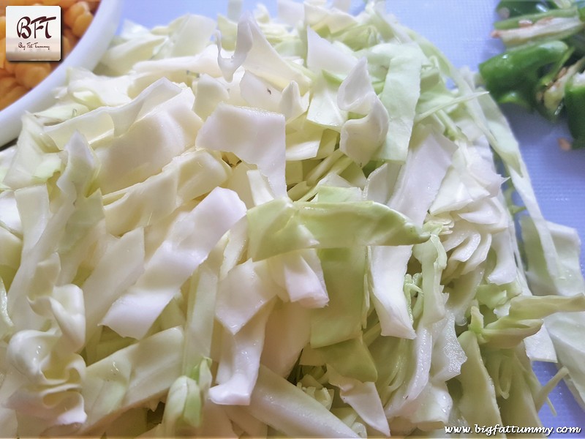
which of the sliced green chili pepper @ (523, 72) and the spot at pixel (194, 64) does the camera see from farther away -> The farther one is the sliced green chili pepper @ (523, 72).
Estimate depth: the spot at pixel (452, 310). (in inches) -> About 5.7 in.
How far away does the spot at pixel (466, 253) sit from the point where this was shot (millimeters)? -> 146 mm or so.
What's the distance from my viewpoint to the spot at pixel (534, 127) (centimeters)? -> It's about 18.8 cm away.
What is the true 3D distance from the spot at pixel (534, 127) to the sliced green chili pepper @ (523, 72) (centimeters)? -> Estimated: 1.4 cm.
